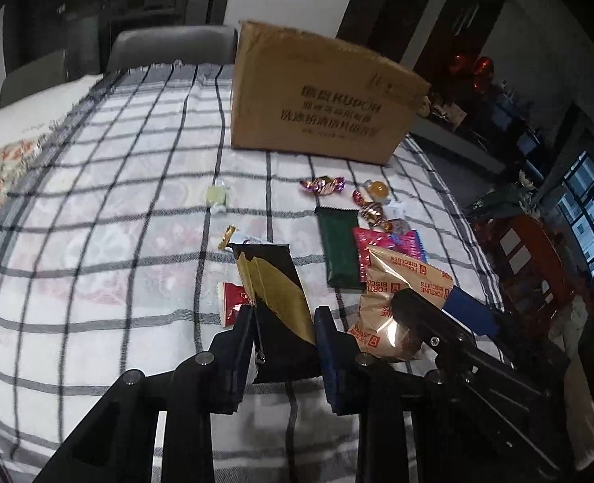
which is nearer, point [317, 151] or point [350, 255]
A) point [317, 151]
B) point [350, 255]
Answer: B)
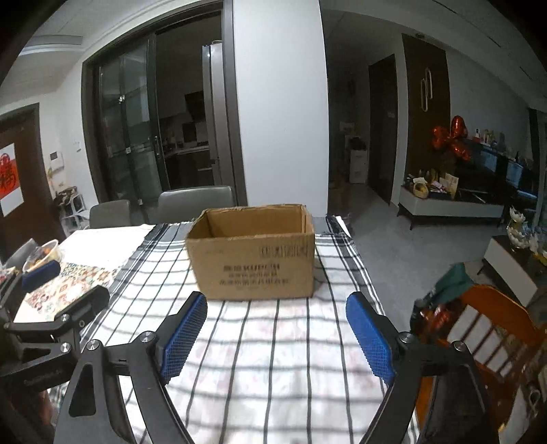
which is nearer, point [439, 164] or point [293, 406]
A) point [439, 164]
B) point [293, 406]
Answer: B)
